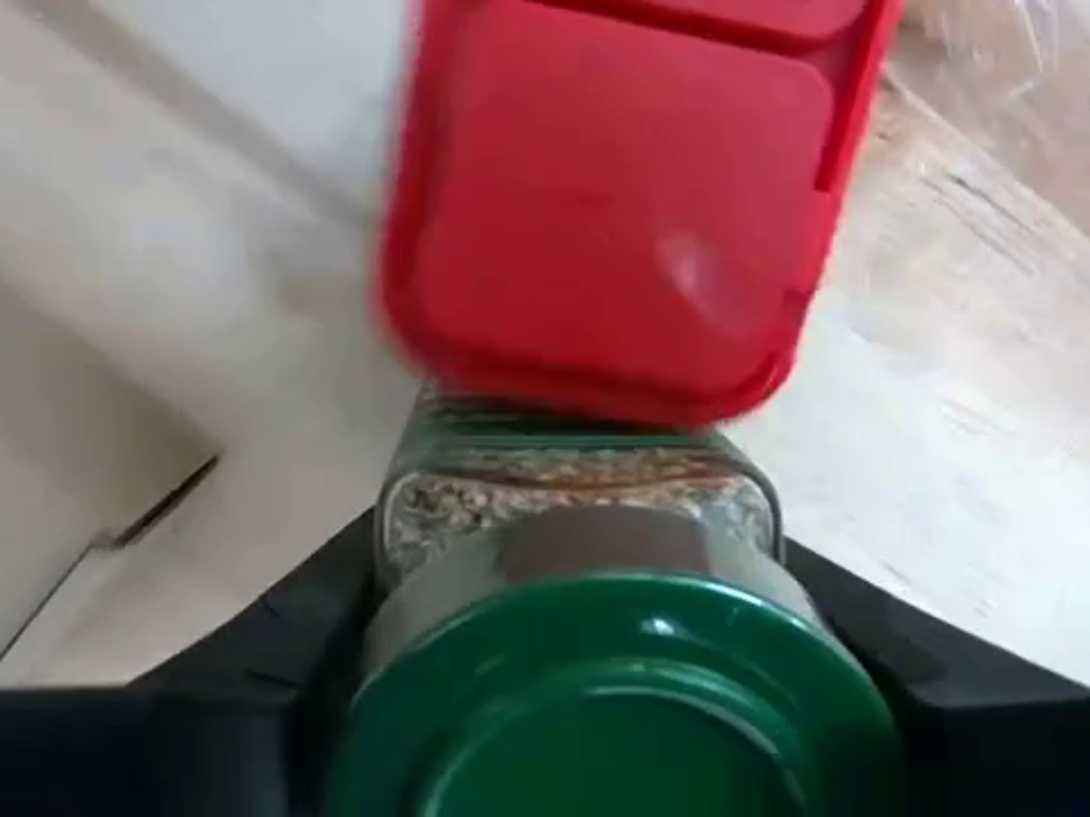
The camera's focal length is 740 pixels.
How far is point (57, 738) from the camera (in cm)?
3.5
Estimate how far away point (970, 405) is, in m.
0.17
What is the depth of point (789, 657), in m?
0.06
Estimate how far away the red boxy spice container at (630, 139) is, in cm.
7.7
